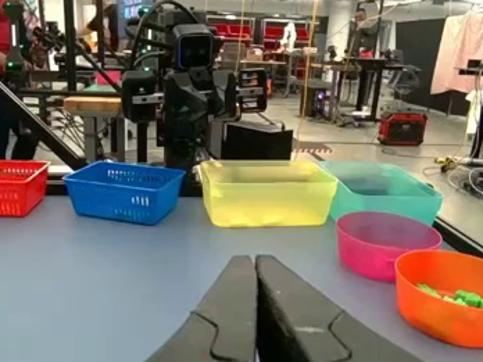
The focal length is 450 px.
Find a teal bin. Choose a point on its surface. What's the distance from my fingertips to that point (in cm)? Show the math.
Where the fingertips would meet: at (250, 283), depth ≈ 10.9 cm
Teal bin: at (394, 200), depth ≈ 58.0 cm
Forward = object depth - fingertip depth = 58.0 - 10.9 = 47.1 cm
Right of the fingertips ≈ 23.2 cm
Down from the fingertips ≈ -2.6 cm
Distance = √(forward² + right² + down²) = √(47.1² + 23.2² + (-2.6)²) = 52.6 cm
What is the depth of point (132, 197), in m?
0.62
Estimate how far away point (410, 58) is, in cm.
513.8
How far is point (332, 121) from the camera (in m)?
5.88
